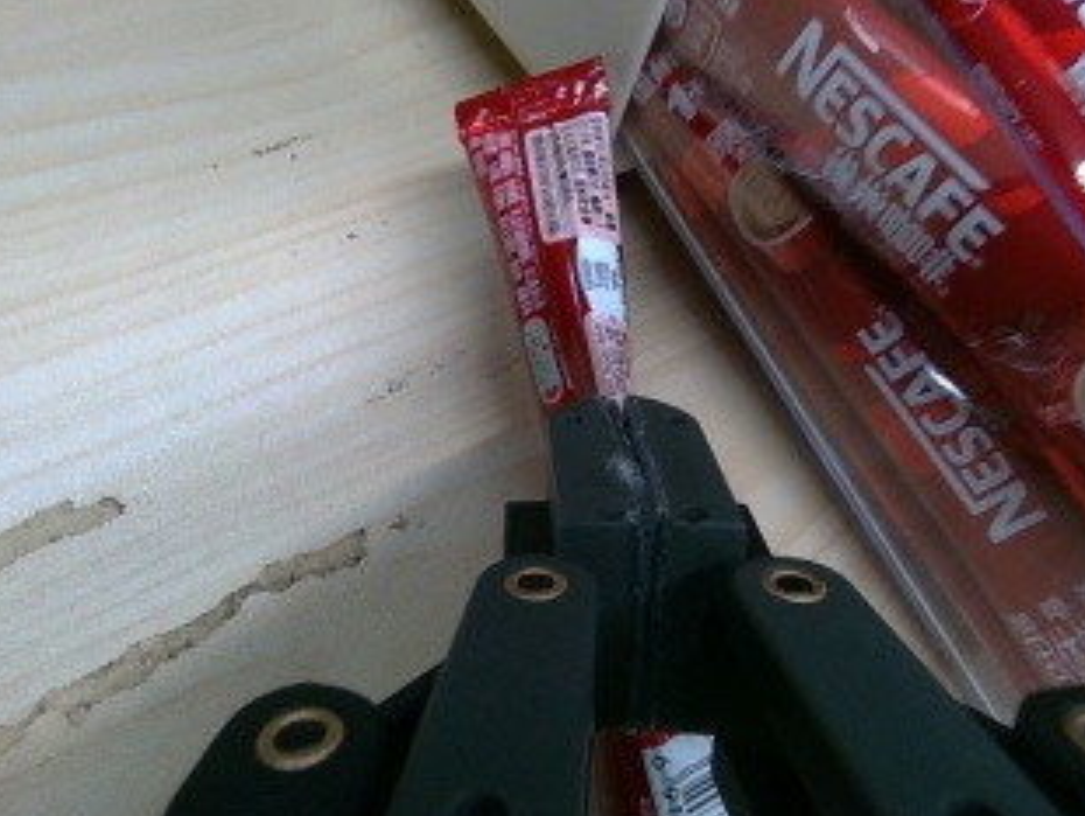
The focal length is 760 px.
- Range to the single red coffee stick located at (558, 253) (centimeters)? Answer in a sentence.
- Along the camera's viewing axis, the single red coffee stick located at (558, 253) is 10.2 cm out.
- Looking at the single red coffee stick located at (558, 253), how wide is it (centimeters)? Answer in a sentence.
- The single red coffee stick located at (558, 253) has a width of 1.7 cm.
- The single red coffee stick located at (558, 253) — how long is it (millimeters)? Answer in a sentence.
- End to end, the single red coffee stick located at (558, 253) spans about 44 mm.
